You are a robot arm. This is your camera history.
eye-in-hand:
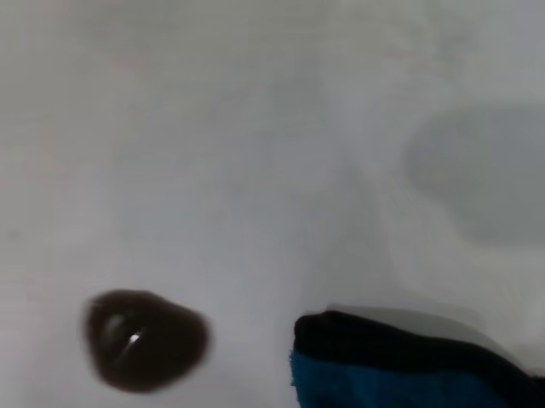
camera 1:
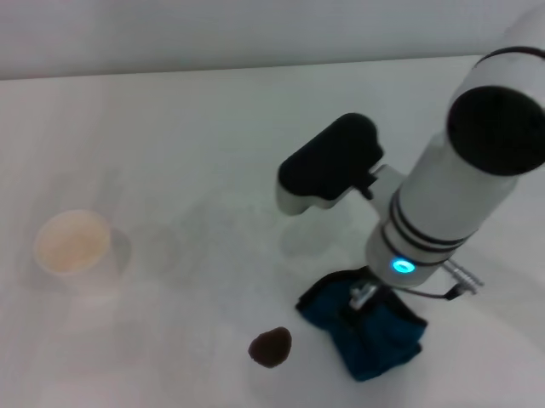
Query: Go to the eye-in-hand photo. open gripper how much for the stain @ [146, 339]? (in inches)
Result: About 1.8 inches.
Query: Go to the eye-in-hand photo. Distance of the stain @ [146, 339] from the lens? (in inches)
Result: Estimated at 7.9 inches.
